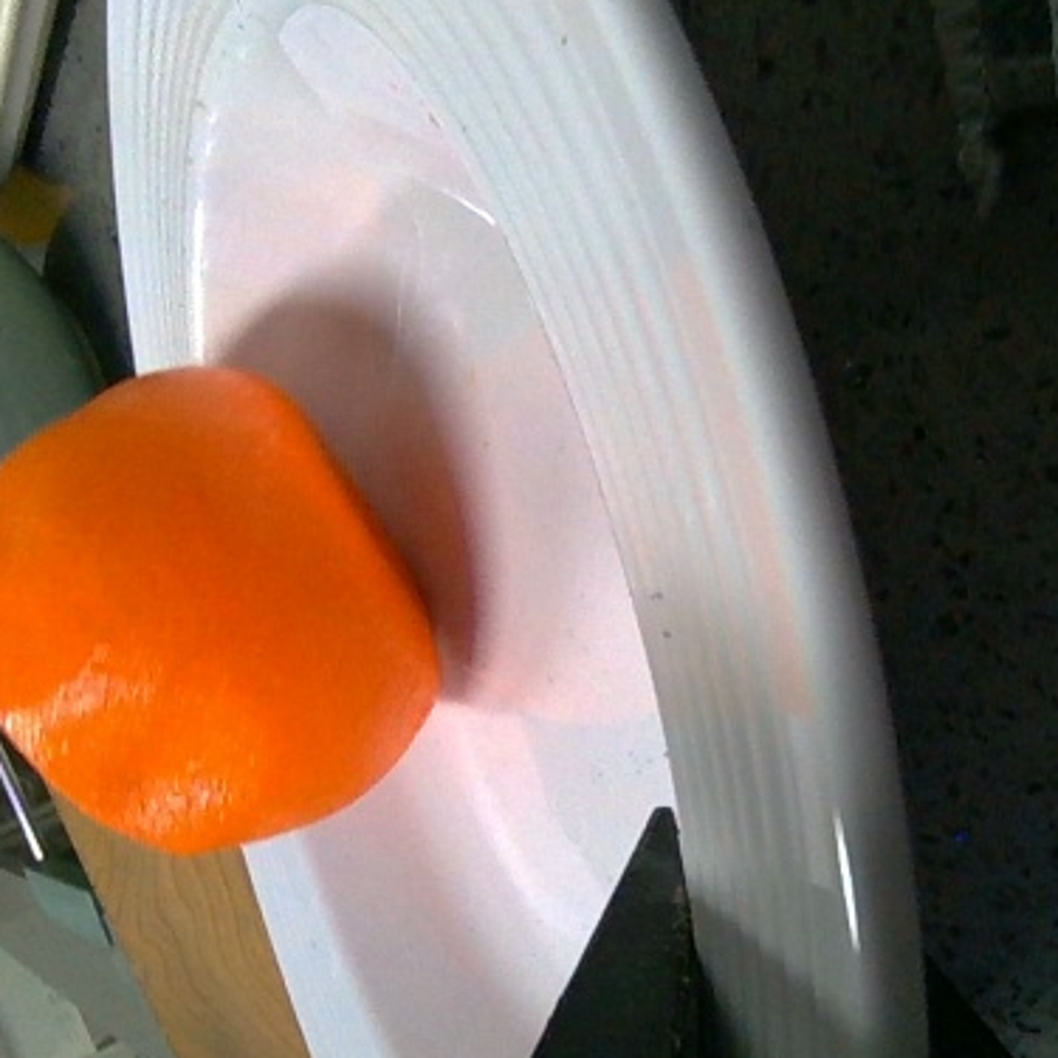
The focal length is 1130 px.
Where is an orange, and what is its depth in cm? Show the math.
Position in the image: (196, 624)
Edges: (56, 421), (314, 819)
Apparent span = √((314 - 56)² + (819 - 421)²) = 474 px
Real span ≈ 6.3 cm
Distance from the camera = focal length × real span / apparent span = 1130 × 6.3 / 474 = 15.0 cm
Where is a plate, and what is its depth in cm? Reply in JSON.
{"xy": [433, 190], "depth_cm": 13.6}
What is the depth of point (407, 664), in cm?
15.2
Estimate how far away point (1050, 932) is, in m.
0.130
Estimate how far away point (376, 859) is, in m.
0.195
